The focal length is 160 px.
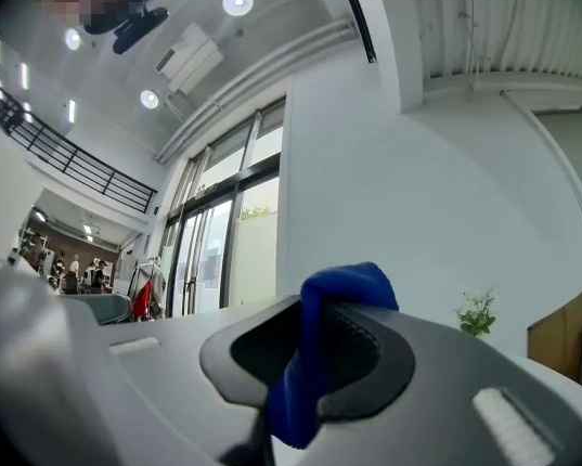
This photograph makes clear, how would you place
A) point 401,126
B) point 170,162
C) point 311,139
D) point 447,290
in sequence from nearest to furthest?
1. point 447,290
2. point 401,126
3. point 311,139
4. point 170,162

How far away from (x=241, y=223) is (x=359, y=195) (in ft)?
4.85

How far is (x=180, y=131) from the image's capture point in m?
3.49

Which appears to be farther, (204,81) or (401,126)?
(204,81)

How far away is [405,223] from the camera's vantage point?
759 millimetres

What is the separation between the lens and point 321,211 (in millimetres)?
1076

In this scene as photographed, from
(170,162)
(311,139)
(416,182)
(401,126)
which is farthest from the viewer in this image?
(170,162)

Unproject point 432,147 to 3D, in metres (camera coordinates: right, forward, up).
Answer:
(0.897, 0.734, 0.532)

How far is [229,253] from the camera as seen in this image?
187.0 centimetres

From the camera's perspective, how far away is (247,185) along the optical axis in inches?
84.05

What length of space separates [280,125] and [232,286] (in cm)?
251.0

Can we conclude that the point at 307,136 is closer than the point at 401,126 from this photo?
No

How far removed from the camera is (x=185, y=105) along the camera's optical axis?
10.687 feet

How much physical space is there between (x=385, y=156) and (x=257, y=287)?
5.154 ft

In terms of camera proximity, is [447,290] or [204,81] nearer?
[447,290]

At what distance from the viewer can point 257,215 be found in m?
1.89

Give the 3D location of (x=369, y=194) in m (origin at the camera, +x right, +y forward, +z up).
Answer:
(0.478, 0.920, 0.233)

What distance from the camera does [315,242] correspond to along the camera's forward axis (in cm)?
103.5

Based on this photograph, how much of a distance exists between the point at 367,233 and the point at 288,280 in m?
0.57

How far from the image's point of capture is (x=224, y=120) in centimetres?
308.5

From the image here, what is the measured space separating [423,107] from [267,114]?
289.1cm

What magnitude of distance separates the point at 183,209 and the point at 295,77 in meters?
3.14

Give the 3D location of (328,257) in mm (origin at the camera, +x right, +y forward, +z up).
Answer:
(223, 961, -148)
